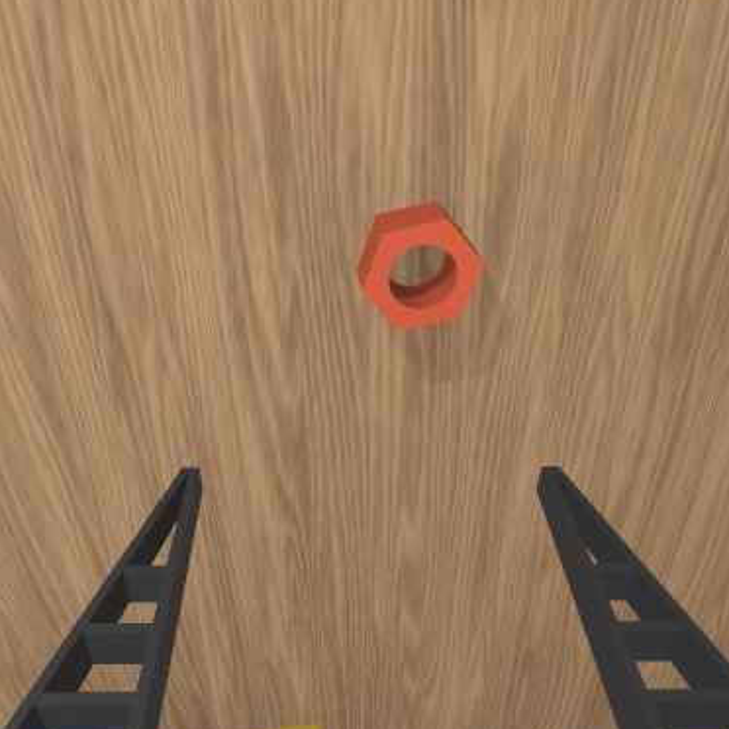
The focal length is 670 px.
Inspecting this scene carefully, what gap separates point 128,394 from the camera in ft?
0.900

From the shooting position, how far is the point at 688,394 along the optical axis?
305 millimetres

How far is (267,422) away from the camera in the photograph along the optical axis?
28.9 centimetres

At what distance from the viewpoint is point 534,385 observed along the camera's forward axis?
11.56 inches

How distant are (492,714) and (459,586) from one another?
129 millimetres

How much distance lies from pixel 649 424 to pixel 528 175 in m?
0.136

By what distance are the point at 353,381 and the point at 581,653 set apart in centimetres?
24.3

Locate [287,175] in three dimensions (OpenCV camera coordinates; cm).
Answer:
(-2.7, -6.6, 23.6)

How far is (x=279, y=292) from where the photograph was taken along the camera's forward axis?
258 mm

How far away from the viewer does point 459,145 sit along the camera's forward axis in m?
0.238

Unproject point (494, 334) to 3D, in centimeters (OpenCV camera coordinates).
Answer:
(5.3, -1.2, 27.8)

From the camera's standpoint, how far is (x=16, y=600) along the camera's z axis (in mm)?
330

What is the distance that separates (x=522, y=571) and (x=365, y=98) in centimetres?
25.1

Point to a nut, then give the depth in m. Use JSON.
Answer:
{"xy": [432, 292], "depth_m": 0.254}

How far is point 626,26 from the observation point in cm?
22.4
